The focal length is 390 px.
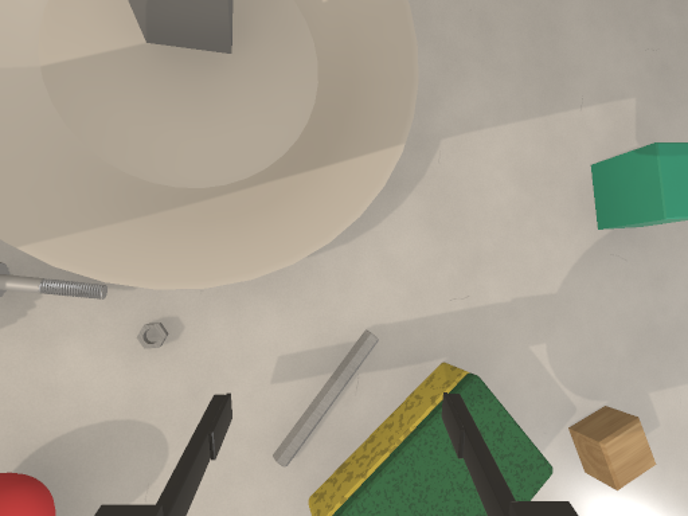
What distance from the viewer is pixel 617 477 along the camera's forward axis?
0.611 ft

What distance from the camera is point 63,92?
157 mm

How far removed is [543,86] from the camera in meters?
0.22

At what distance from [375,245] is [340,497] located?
0.11 meters

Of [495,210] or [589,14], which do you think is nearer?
[495,210]

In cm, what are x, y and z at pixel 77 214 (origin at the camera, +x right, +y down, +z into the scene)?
(-10.0, -1.6, 14.7)

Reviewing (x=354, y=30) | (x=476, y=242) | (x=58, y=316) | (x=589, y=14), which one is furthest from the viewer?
(x=589, y=14)

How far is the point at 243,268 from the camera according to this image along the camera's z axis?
15.3 cm

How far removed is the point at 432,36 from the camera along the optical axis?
20.2 centimetres

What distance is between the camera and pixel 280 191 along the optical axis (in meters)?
0.17

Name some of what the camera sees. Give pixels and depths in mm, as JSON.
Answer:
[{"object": "bolt", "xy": [49, 285], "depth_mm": 147}, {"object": "plate", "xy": [198, 136], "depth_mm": 168}, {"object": "nut", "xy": [147, 341], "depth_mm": 159}, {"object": "sponge", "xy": [426, 460], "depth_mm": 156}, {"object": "block", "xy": [612, 446], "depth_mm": 187}]

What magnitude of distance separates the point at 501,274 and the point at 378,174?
88 millimetres

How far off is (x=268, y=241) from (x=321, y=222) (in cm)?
2.3

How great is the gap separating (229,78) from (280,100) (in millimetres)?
24

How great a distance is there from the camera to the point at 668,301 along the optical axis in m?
0.23

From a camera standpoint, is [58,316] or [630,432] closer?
[58,316]

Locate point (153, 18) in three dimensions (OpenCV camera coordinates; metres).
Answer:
(-0.073, -0.092, 0.150)

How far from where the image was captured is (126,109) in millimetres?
162
